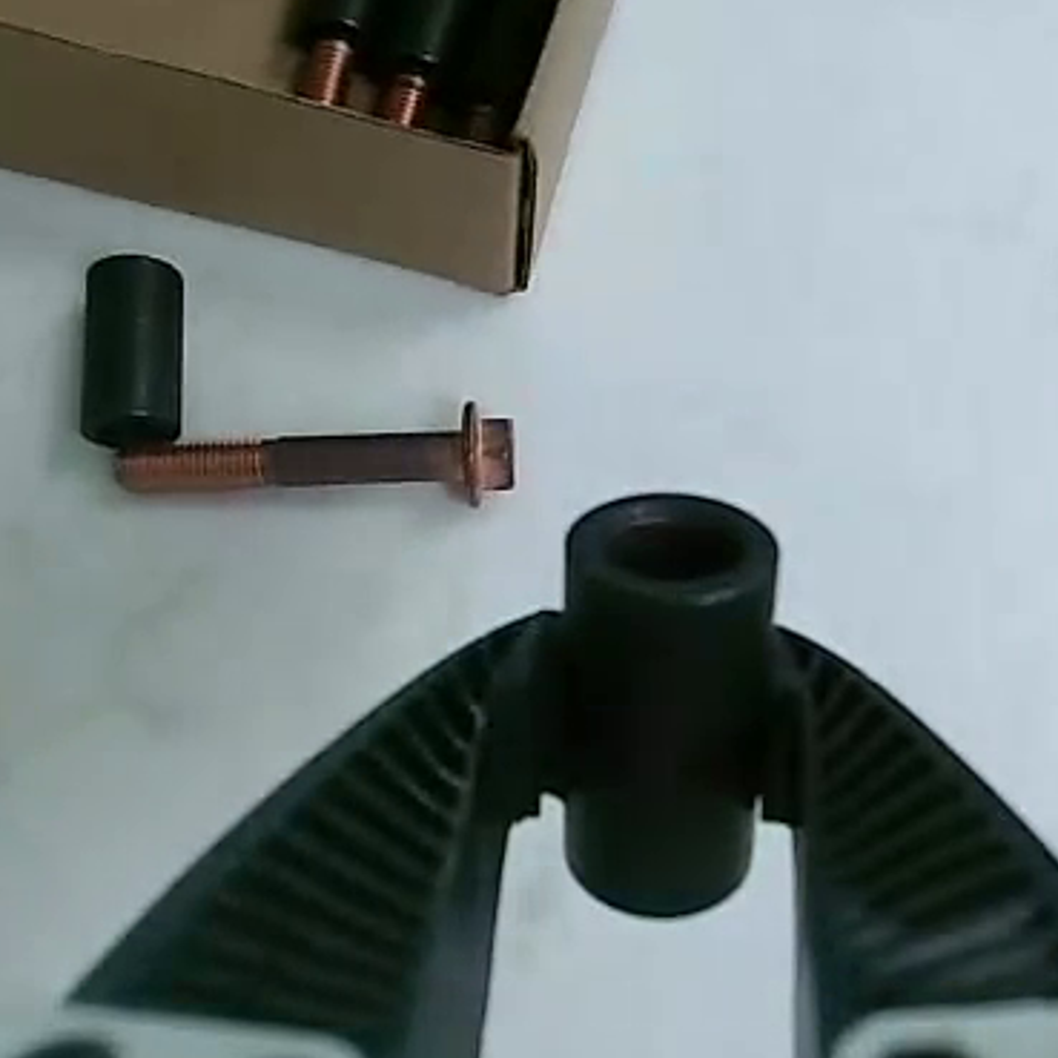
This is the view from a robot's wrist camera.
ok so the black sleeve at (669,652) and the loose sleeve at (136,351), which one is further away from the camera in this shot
the loose sleeve
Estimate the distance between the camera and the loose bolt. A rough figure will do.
24 cm
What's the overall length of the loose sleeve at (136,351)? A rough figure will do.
4 cm
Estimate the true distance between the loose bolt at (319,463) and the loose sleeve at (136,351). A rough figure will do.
4 cm
